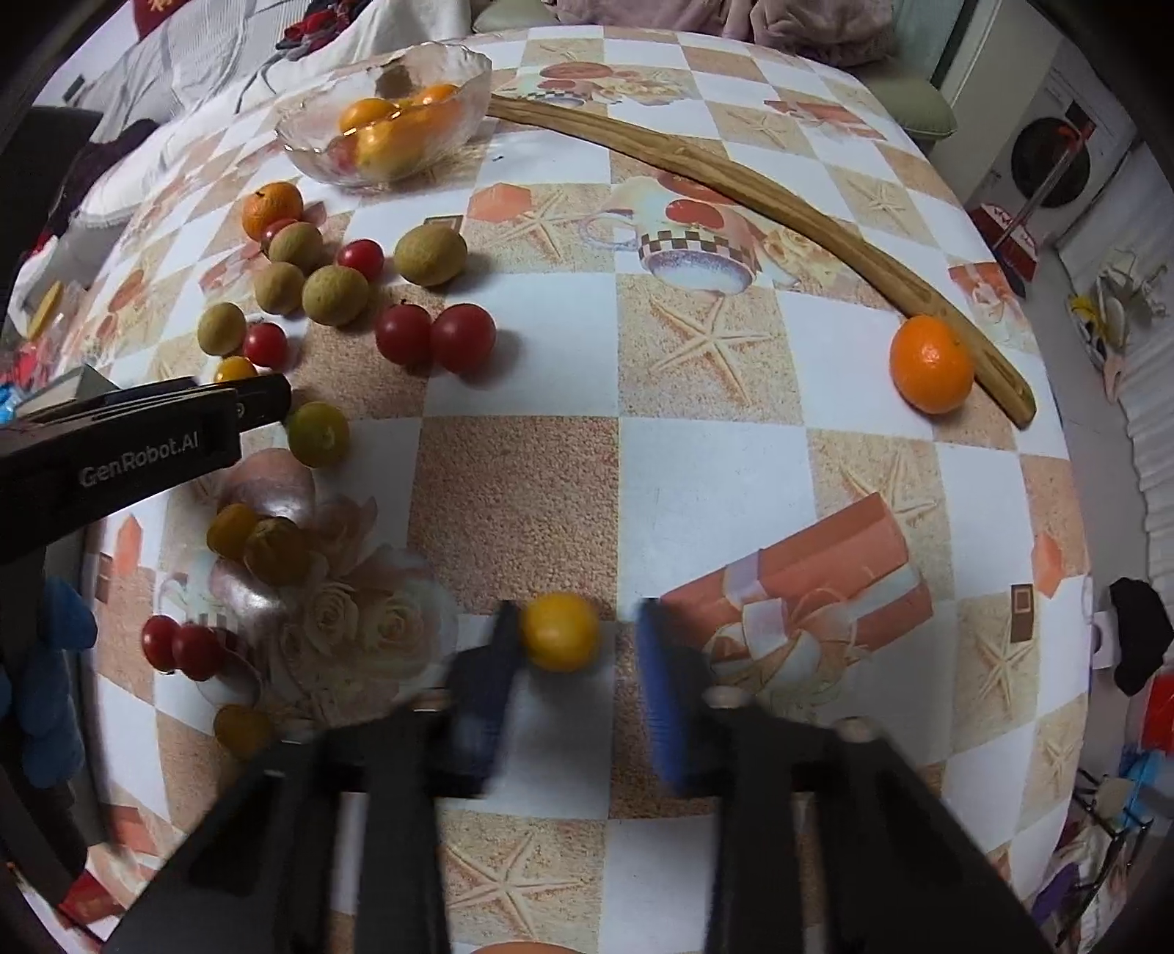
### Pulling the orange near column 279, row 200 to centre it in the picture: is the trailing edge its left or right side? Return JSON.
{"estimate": "left"}

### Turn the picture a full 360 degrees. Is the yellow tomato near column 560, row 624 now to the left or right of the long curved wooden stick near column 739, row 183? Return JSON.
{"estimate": "left"}

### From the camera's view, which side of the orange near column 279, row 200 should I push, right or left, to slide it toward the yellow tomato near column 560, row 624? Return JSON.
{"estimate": "left"}

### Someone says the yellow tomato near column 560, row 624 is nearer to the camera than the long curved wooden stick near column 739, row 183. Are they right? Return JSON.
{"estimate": "yes"}

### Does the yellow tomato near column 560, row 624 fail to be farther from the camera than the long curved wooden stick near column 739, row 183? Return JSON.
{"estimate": "yes"}

